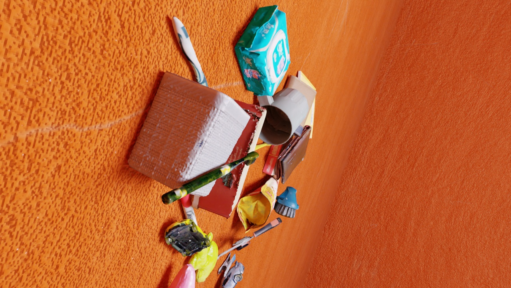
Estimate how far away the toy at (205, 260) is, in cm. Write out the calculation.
Edges: (210, 232), (198, 282)
Physical size across the line of sight ≈ 9.5 cm
Size in the image = √((210 − 198)² + (282 − 232)²) = 51 px
Focal length ≈ 370 px
Depth = focal length × physical size / size in the image = 370 × 9.5 / 51 = 68.9 cm
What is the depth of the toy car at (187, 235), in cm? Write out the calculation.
Edges: (172, 223), (200, 251)
Physical size across the line of sight ≈ 6.0 cm
Size in the image = √((200 − 172)² + (251 − 223)²) = 40 px
Depth = focal length × physical size / size in the image = 370 × 6.0 / 40 = 55.5 cm
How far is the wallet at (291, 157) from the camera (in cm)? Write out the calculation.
Edges: (311, 128), (275, 174)
Physical size across the line of sight ≈ 14.0 cm
Size in the image = √((311 − 275)² + (174 − 128)²) = 58 px
Depth = focal length × physical size / size in the image = 370 × 14.0 / 58 = 89.3 cm
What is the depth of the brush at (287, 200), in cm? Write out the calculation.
Edges: (289, 186), (289, 217)
Physical size across the line of sight ≈ 7.8 cm
Size in the image = 217 − 186 = 31 px
Depth = focal length × physical size / size in the image = 370 × 7.8 / 31 = 93.1 cm
